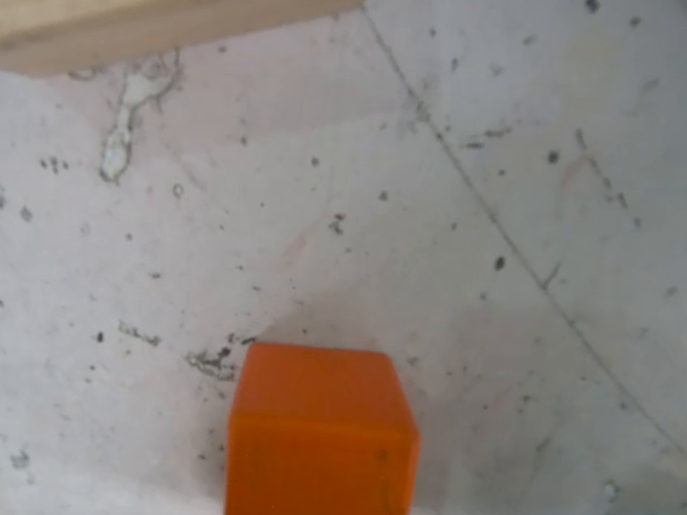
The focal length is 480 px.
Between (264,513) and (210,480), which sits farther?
(210,480)

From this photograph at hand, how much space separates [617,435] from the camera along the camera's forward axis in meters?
0.109

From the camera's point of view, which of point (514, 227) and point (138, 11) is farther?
point (514, 227)

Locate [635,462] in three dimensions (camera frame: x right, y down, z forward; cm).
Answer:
(6.2, 4.2, 11.1)

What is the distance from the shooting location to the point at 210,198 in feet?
0.301

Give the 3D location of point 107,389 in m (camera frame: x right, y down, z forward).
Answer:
(-0.052, 0.027, 0.098)

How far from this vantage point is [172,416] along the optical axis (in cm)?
10.0

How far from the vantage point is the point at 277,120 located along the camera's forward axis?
0.090m

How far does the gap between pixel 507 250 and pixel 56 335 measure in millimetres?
94

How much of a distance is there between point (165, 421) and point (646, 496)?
0.107 metres

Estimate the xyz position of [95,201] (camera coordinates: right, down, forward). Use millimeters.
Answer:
(-50, -10, 90)

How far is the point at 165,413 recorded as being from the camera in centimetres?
10.0

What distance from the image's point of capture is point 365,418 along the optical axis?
0.252 feet

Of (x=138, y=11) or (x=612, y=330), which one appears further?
(x=612, y=330)

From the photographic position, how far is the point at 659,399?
0.356ft

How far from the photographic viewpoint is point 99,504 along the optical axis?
10.3 centimetres

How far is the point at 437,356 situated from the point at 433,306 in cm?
1.0

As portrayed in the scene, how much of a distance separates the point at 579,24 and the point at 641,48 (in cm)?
1.2

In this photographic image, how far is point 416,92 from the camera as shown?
3.60 inches

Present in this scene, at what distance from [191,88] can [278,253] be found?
0.033m
